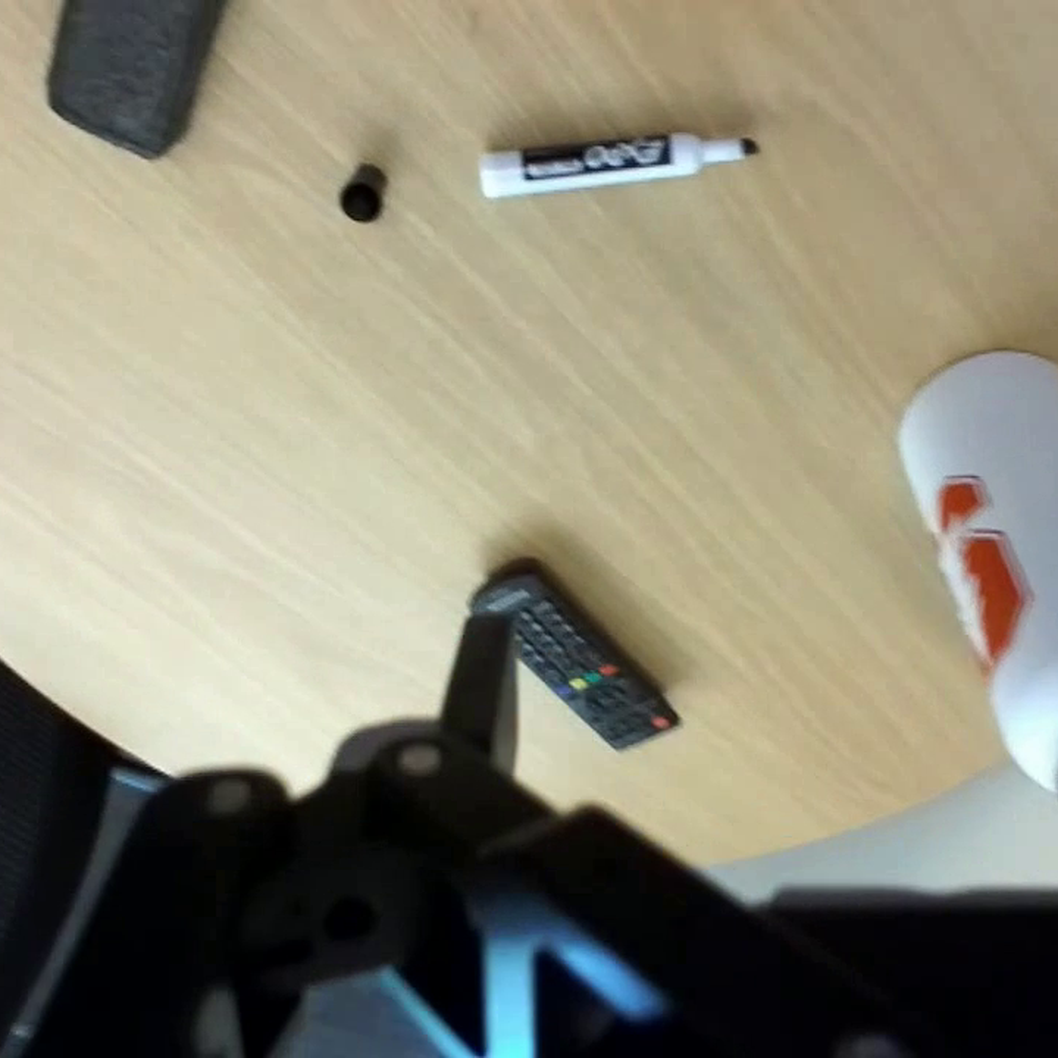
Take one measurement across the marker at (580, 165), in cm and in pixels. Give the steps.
Actual span ≈ 11.9 cm
Endpoints: (481, 176), (757, 146)
Apparent span = √((757 - 481)² + (176 - 146)²) = 278 px
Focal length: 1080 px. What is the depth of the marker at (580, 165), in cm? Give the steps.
Distance = focal length × actual span / apparent span = 1080 × 11.9 / 278 = 46.2 cm
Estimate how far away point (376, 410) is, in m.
0.548
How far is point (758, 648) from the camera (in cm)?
66.6
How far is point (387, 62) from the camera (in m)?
0.442
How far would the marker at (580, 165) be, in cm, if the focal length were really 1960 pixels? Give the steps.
Distance = focal length × actual span / apparent span = 1960 × 11.9 / 278 = 83.9 cm
